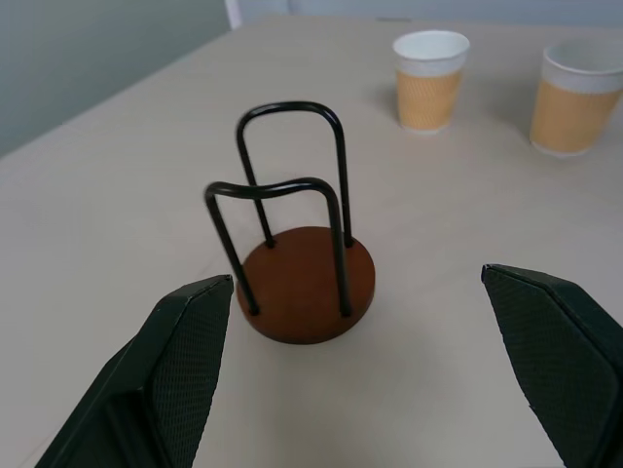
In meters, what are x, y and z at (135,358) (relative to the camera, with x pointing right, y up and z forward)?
(-0.030, -0.021, 0.064)

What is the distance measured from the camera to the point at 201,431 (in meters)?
0.077

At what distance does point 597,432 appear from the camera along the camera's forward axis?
6.3 cm

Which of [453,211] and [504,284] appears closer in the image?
[504,284]

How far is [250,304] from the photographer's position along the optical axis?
9.83 inches

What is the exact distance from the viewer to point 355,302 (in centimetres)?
25.5

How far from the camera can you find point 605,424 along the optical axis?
0.200ft

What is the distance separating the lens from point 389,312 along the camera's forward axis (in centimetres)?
25.9

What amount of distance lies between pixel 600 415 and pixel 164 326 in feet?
0.249

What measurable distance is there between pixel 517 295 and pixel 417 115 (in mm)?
335

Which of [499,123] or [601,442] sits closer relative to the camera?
[601,442]

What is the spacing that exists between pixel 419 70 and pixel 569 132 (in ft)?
0.461

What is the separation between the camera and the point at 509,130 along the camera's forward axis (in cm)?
38.7

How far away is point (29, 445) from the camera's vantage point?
9.24 inches

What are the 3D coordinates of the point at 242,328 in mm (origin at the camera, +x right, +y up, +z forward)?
(-47, -64, 263)

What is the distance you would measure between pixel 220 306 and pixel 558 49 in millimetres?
363

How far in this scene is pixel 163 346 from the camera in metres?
0.065

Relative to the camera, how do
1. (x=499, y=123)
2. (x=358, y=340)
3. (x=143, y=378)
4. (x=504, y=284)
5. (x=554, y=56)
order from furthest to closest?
(x=499, y=123) → (x=554, y=56) → (x=358, y=340) → (x=504, y=284) → (x=143, y=378)

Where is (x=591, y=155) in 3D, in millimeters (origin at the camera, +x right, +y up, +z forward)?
(258, 74, 350)

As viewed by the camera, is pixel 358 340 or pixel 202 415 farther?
pixel 358 340

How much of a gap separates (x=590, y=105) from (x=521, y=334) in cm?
30.5

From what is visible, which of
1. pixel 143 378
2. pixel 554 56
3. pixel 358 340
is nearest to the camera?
pixel 143 378
